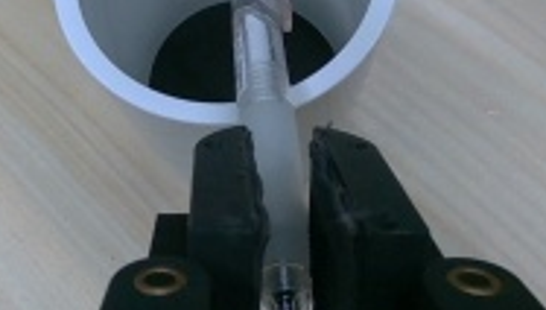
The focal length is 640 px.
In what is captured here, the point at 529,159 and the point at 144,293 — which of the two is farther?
the point at 529,159

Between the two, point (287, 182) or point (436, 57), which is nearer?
point (287, 182)

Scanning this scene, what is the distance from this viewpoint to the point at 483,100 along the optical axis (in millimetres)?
245

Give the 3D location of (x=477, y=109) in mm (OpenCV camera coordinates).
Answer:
(76, -17, 244)

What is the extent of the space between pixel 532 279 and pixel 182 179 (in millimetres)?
128

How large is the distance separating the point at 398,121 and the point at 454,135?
2.1 cm

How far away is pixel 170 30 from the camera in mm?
243

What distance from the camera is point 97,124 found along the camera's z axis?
24.4 cm

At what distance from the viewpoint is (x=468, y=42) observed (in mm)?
251

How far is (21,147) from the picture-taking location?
242mm

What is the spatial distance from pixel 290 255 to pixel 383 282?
1.9 centimetres

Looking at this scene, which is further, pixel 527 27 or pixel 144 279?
pixel 527 27

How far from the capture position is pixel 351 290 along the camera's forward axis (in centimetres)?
7.8

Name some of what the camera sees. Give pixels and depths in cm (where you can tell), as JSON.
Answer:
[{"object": "translucent pen", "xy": [264, 80], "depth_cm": 11.7}, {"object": "white cup", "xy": [103, 51]}]

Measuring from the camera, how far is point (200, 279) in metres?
0.07

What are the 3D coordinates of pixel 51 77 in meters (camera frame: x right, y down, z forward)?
(-0.090, -0.031, 0.250)

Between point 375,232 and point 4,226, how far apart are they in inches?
7.70

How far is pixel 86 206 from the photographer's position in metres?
0.24
